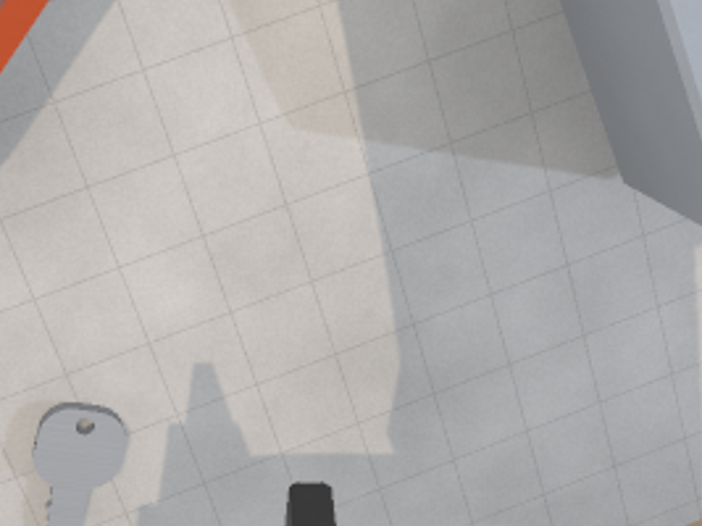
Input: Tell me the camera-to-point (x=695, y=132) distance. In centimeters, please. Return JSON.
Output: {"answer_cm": 20.6}
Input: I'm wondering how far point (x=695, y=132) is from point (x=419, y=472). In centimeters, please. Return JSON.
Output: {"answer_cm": 10.5}
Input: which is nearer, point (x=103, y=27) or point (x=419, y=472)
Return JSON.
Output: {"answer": "point (x=103, y=27)"}
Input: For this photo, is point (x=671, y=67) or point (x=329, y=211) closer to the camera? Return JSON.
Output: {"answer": "point (x=671, y=67)"}
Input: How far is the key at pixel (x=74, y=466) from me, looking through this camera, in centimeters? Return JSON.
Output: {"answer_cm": 23.6}
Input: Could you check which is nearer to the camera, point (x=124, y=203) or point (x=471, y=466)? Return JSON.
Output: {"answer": "point (x=124, y=203)"}
